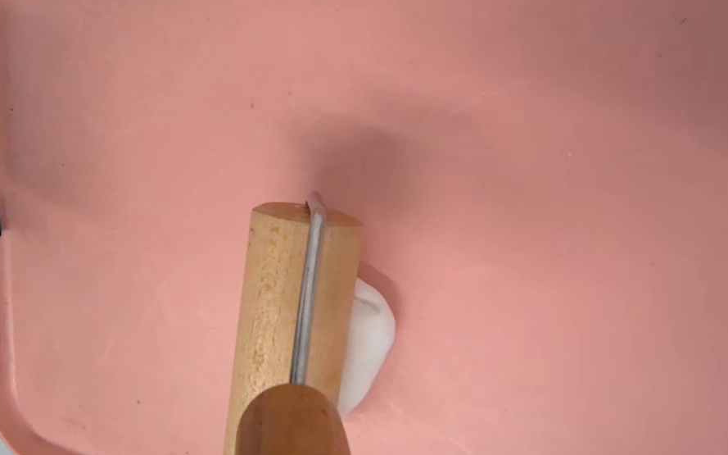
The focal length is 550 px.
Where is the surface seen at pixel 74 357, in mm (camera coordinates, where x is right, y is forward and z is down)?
(-151, 272, 63)

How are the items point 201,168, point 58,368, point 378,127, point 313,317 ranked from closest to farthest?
point 313,317 → point 378,127 → point 201,168 → point 58,368

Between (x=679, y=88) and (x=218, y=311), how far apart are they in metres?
0.19

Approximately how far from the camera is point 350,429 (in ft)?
0.77

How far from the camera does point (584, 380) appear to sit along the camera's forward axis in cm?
20.4

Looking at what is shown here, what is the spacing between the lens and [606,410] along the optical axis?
204mm

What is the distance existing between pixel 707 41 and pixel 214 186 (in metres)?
0.18

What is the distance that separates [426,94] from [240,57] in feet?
0.25

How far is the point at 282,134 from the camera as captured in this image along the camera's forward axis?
0.726 ft

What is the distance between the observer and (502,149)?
7.87 inches

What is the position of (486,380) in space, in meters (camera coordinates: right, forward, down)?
(0.046, 0.214, 0.055)

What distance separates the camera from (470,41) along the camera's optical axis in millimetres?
197

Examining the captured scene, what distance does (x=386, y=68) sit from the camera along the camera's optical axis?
0.21 meters

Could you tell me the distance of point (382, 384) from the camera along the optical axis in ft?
0.74

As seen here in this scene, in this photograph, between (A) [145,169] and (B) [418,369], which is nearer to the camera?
(B) [418,369]

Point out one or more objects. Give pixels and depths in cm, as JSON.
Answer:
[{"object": "roller", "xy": [272, 309], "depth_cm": 16.9}, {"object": "dough", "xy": [368, 334], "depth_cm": 20.6}, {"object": "pink tray", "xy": [661, 54], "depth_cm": 18.3}]

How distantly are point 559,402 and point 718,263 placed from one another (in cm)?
6.8

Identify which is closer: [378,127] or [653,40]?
[653,40]
